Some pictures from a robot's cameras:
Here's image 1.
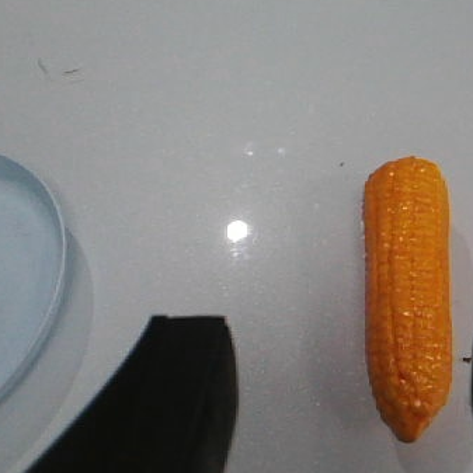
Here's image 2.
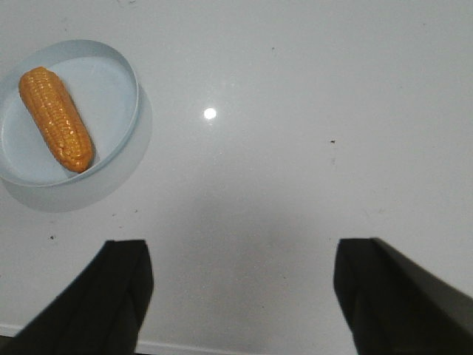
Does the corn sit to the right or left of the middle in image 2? Left
